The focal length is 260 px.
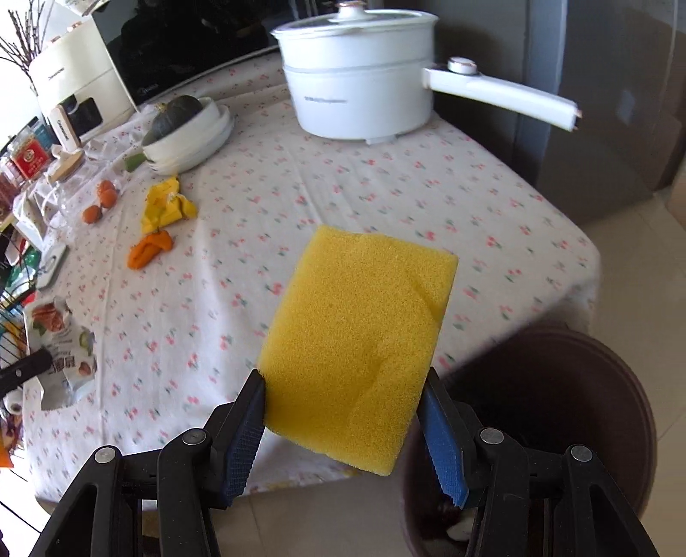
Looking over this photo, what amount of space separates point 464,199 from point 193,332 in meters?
0.32

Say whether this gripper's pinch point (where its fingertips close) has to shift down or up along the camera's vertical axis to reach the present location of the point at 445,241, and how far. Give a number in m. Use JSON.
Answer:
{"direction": "up", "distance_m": 0.079}

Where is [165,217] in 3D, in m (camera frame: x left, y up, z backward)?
(0.247, 0.098, -0.361)

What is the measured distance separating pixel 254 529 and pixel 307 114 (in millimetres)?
701

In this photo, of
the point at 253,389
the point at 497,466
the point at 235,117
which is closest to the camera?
the point at 497,466

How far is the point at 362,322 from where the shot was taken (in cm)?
10.5

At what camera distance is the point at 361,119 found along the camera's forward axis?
0.35m

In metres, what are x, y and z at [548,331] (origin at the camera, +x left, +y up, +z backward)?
(-0.196, -0.043, -0.220)

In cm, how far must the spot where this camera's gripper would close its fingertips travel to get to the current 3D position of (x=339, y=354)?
3.0

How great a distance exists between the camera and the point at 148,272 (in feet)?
1.07

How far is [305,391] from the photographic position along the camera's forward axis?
0.10 m

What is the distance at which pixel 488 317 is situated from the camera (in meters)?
0.21

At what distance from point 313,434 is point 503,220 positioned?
287 mm

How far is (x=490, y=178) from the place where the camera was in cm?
31.2

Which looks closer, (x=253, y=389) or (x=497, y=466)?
(x=497, y=466)

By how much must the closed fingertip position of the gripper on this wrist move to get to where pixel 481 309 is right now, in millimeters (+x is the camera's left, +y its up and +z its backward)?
(-117, 17, -90)

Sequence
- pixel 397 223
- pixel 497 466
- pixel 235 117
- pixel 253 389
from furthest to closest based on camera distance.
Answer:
pixel 235 117 → pixel 397 223 → pixel 253 389 → pixel 497 466

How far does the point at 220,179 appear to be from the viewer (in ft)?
1.33

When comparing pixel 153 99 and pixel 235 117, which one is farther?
pixel 235 117

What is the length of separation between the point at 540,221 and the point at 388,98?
0.25 meters

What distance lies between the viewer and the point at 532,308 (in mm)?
210

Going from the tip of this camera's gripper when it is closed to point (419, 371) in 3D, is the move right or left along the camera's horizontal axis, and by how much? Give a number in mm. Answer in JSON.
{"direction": "right", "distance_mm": 28}

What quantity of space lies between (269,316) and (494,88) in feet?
1.26

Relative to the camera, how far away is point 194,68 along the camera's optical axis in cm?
38.8

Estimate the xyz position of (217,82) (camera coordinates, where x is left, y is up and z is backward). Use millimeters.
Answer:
(243, 411, -449)

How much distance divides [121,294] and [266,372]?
0.34 meters

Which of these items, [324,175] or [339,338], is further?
[324,175]
